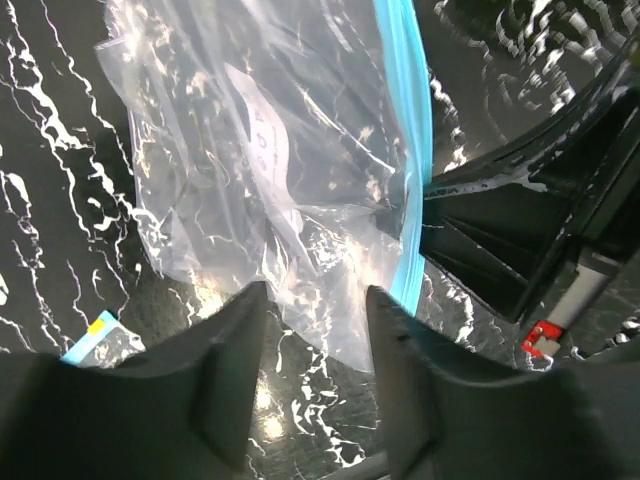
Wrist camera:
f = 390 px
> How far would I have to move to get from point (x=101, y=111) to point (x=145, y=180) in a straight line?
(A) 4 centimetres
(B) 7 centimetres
B
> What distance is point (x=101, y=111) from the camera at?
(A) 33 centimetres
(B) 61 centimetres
A
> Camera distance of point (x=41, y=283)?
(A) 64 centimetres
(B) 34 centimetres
B
